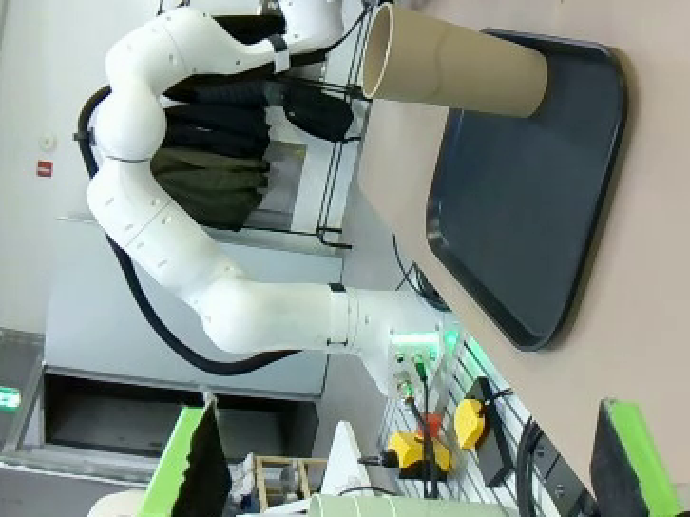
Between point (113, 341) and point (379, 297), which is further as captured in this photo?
point (113, 341)

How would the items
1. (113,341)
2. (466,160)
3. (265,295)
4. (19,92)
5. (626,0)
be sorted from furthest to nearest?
1. (113,341)
2. (19,92)
3. (265,295)
4. (466,160)
5. (626,0)

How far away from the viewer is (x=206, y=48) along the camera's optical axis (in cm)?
115.7

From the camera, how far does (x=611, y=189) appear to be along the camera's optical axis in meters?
0.496

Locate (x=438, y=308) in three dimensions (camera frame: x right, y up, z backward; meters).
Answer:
(0.149, -0.082, -1.104)

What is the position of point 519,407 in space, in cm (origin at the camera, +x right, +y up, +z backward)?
(22.7, -19.7, -87.0)

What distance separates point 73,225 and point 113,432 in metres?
1.933

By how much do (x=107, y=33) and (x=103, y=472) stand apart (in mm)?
2623

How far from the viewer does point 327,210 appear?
4678mm

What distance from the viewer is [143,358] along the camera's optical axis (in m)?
4.526

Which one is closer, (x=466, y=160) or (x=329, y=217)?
(x=466, y=160)

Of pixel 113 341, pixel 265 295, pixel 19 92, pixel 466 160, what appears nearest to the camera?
pixel 466 160

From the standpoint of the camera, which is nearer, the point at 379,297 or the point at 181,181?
the point at 379,297

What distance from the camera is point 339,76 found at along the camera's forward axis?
14.340 ft

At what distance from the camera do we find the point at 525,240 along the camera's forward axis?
2.013ft

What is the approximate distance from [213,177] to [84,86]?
1.020 metres

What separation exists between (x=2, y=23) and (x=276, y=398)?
11.071 ft

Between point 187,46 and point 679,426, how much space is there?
3.293ft

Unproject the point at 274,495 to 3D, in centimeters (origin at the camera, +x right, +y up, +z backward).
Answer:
(-39.6, -129.9, -363.7)

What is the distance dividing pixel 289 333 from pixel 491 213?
466 millimetres

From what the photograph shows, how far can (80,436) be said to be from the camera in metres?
5.164

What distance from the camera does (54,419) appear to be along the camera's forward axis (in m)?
5.081

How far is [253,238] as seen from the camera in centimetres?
451.6
